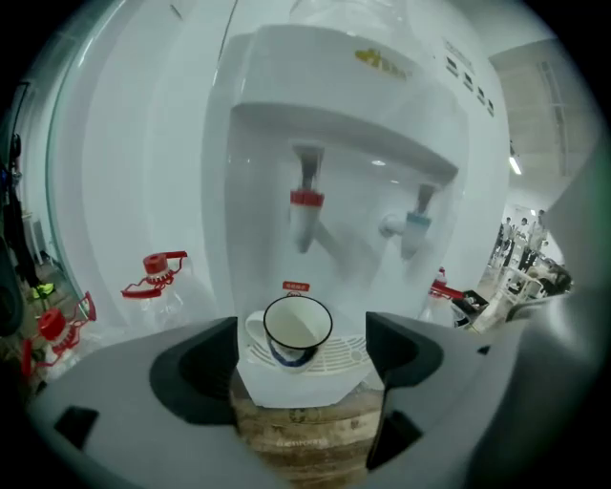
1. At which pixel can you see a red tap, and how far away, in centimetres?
column 305, row 206, 9.1 centimeters
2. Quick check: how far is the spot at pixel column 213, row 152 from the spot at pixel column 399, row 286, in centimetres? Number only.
26.1
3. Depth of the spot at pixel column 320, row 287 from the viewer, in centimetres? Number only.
17.4
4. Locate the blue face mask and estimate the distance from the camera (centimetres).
Can't see any blue face mask.
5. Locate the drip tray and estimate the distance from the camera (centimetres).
column 342, row 355, 20.7 centimeters
